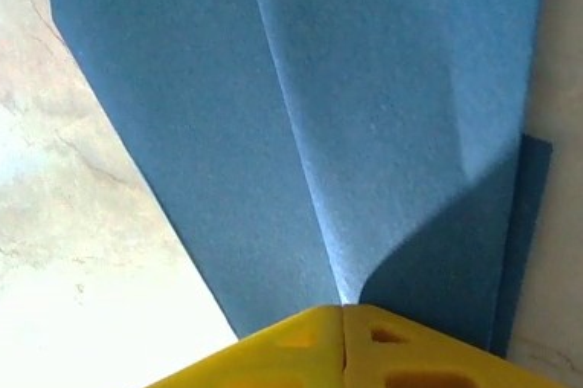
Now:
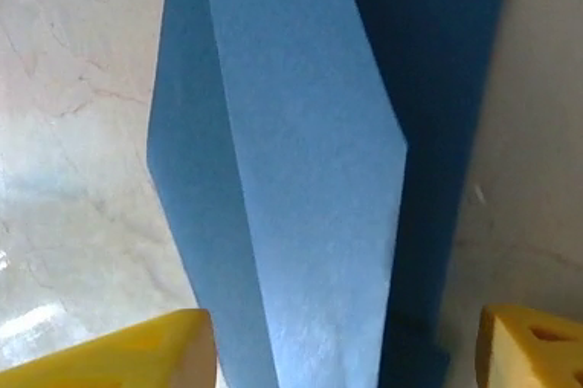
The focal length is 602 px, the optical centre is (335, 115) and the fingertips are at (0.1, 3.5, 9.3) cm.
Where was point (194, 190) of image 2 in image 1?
[124, 31]
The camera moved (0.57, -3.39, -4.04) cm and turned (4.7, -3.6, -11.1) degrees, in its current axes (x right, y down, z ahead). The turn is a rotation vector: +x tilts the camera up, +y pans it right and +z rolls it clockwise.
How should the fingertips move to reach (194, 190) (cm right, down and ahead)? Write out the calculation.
Match in image 1: (124, 31)
Lens distortion: small
Without the rotation = (124, 31) rotated by (-4.7, 3.6, 11.1) degrees = (182, 47)
Shift in y = 47 - 190 = -143 px
Pixels from centre = 47 - 115 = -68 px
Depth = (focal length * move down - pixels from centre * move ahead) / shift = (602 * (-3.39) - (-68) * (-4.04)) / (-143) = (-2040.78 - 274.72) / (-143) = -2315.5 / (-143) = 16.2 cm
Right of the camera = (x - centre x) * depth / focal length = (194 - 335) * 16.2 / 602 = -3.8 cm
Down from the camera = (y - centre y) * depth / focal length = (190 - 115) * 16.2 / 602 = 2.0 cm
Offset = (right, down, depth) - fingertips = (-3.8, 2.0, 16.2) - (0.1, 3.5, 9.3) = (-3.9, -1.5, 6.9) cm
Between the fingers? no
